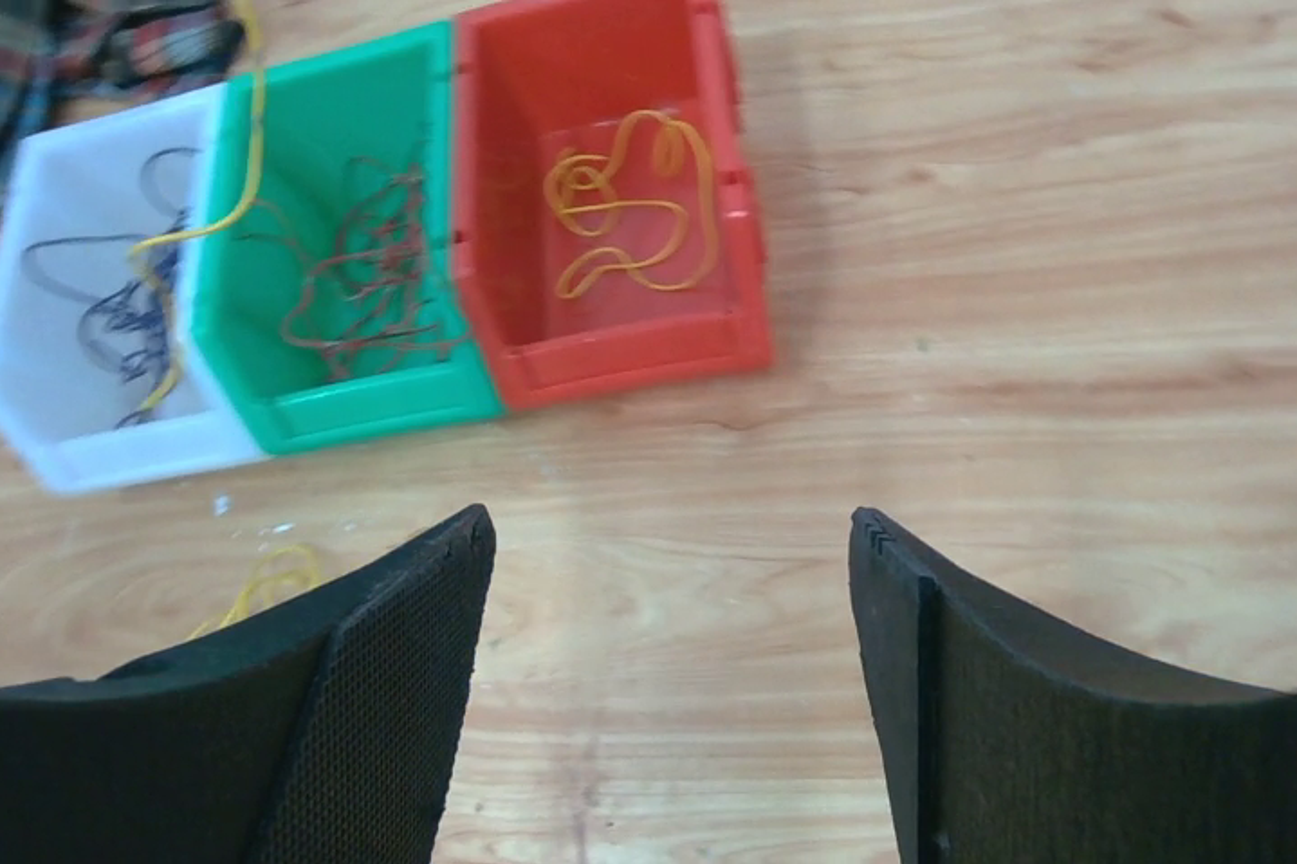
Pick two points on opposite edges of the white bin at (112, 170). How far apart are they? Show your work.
True span ≈ 18.8 cm
Edges: (80, 122), (121, 486)
Span in the image = √((121 − 80)² + (486 − 122)²) = 366 px
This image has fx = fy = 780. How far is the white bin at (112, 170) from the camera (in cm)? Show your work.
Depth = focal length × true span / span in the image = 780 × 18.8 / 366 = 40.1 cm
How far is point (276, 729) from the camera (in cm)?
7.3
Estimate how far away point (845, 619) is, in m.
0.310
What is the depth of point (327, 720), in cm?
8.3
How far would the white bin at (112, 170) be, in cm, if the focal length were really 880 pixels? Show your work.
Depth = focal length × true span / span in the image = 880 × 18.8 / 366 = 45.2 cm
